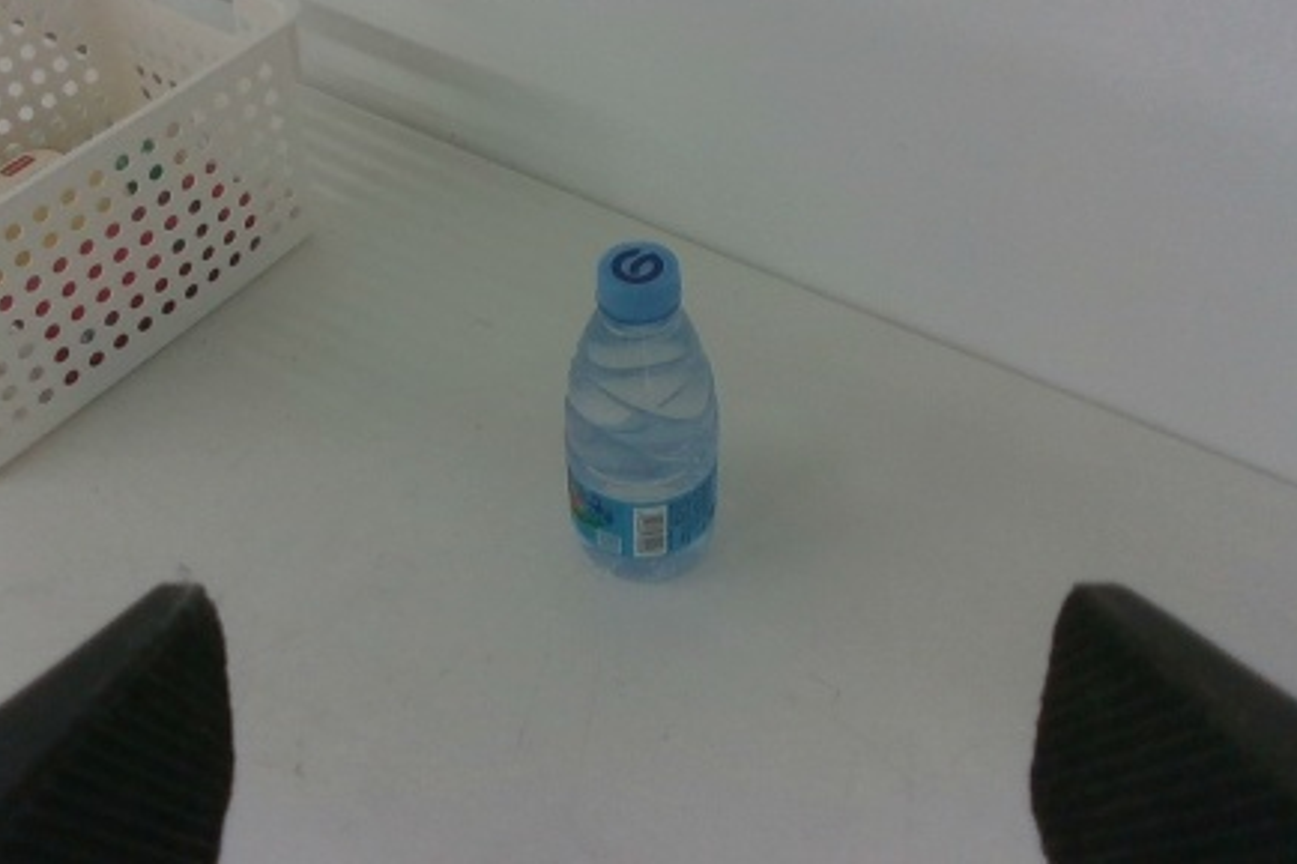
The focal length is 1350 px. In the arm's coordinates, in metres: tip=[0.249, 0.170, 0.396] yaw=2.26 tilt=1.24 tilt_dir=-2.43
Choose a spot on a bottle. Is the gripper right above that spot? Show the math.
Bottle: pixel (641, 396)
Going straight down, the gripper lands: below the image
Offset right in the image ~ 0.013 m
Offset up in the image ~ 0.316 m
Image right, in the arm's axes = (cos(yaw), sin(yaw)) = (cos(2.26), sin(2.26)) = (-0.636, 0.772)
Image up, in the arm's axes = (-sin(yaw), cos(yaw)) = (-0.772, -0.636)
Move = offset right * image right + offset up * image up = 0.013 * (-0.636, 0.772) + 0.316 * (-0.772, -0.636) = (-0.252, -0.191) m
Goal = tip + move = (0.249, 0.170) + (-0.252, -0.191) = (-0.003, -0.021) m
Length of the move = sqrt((-0.252)**2 + (-0.191)**2) = 0.316 m
Lined up (within 0.02 m)? 0.316 >= 0.02, so no
